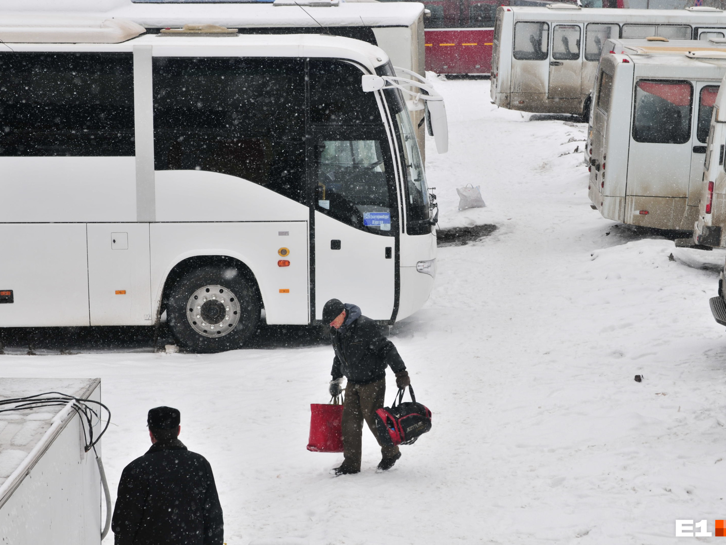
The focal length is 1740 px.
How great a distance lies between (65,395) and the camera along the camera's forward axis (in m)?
9.03

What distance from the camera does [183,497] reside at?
8432 mm

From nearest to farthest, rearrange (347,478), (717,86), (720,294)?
1. (347,478)
2. (720,294)
3. (717,86)

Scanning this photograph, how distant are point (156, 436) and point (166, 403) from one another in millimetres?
8815

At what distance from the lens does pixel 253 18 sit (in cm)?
2647

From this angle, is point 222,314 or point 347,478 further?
point 222,314

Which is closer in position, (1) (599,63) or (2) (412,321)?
(2) (412,321)

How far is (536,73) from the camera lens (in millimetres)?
48083

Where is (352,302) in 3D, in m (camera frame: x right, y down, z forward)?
(-0.13, 0.36, 20.70)

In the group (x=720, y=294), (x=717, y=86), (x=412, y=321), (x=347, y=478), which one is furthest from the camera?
(x=717, y=86)

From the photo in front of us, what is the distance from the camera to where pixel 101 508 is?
1184 centimetres

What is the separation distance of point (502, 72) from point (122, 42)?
29.2 meters

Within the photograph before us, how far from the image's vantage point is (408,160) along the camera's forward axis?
66.5ft

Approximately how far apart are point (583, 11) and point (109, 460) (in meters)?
34.4

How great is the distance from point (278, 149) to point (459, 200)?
60.8 ft

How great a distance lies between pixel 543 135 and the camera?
50238 mm

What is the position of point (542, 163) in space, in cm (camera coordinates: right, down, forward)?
(470, -284, 4571)

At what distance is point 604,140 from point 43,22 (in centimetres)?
1206

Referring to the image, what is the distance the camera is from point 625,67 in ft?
92.9

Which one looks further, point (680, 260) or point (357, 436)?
point (680, 260)

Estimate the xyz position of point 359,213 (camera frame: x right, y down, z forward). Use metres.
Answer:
(-0.04, -0.69, 20.27)

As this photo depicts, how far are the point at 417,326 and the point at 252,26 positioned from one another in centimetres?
605

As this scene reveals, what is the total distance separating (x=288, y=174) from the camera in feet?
65.6
